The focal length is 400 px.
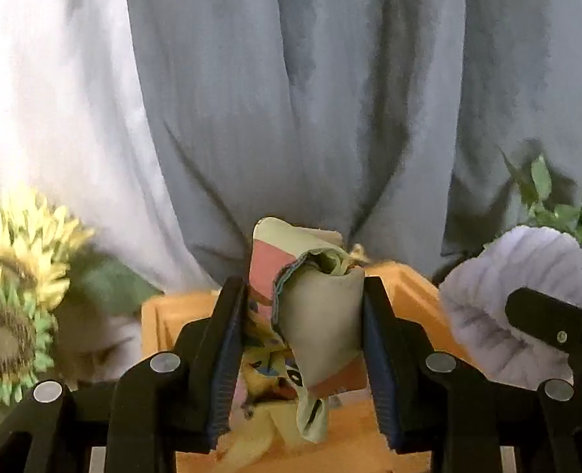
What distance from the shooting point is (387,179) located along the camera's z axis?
0.423 m

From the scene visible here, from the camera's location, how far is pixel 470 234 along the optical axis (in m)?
0.543

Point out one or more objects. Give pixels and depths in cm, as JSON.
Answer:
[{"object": "patterned cloth", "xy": [317, 322], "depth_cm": 11.3}]

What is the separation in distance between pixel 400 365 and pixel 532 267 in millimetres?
115

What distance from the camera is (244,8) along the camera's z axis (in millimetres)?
296

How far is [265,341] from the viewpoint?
118 millimetres

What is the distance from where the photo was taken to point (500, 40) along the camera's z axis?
382 millimetres

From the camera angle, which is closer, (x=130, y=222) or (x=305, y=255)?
(x=305, y=255)

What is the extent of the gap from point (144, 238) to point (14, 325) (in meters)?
0.200

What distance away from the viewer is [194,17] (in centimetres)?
30.9

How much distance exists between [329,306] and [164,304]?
296 mm

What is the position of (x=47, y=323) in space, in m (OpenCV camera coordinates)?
(-0.147, 0.057, 0.208)

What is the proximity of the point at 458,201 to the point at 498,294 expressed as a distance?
0.394 m

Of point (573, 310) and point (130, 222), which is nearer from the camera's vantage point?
point (573, 310)

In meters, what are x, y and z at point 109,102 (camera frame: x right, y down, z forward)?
(-0.172, -0.121, 0.336)

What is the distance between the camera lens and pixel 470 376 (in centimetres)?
7.5

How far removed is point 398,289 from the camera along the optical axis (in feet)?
1.440

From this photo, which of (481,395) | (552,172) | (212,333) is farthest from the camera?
(552,172)
